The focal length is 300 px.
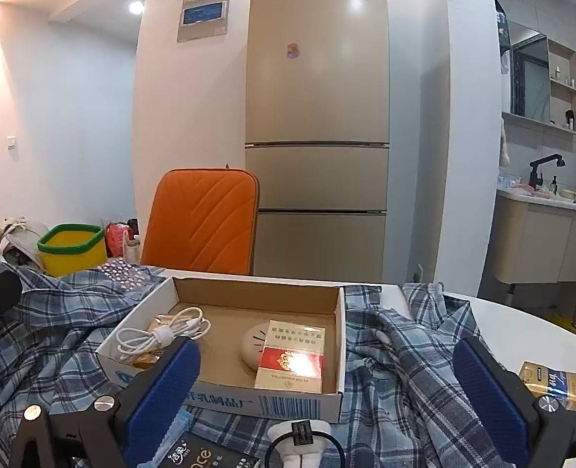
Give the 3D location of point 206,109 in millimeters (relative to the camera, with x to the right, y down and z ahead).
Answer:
(-472, -692, 1560)

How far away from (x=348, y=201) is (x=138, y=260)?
2.099 metres

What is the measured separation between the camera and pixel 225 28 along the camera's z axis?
141.1 centimetres

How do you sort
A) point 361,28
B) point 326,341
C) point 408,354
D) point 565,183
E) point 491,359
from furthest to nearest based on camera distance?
point 565,183
point 361,28
point 326,341
point 408,354
point 491,359

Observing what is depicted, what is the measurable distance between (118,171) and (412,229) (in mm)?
3057

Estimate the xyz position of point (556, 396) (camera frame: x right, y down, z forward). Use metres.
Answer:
(0.242, 0.149, 0.164)

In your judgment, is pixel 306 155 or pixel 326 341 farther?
pixel 306 155

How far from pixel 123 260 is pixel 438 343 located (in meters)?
0.521

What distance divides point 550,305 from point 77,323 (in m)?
2.434

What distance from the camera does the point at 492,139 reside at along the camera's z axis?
97.4 cm

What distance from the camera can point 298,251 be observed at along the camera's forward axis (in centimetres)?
115.6

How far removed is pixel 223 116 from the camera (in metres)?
1.556

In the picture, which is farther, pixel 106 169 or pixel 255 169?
pixel 106 169

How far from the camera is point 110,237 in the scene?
261.3 cm

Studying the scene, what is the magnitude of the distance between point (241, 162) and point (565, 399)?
1630 millimetres

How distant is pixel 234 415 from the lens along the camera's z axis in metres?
0.231

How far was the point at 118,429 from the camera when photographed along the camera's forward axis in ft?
0.187

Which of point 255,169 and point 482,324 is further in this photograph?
point 255,169

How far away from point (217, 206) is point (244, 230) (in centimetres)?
8.9

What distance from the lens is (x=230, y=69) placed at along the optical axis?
1477 millimetres

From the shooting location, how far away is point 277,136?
105.2 cm

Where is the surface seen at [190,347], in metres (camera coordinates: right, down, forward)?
(-0.037, 0.041, 0.104)

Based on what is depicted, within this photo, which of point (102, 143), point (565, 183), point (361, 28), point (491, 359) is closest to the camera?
point (491, 359)
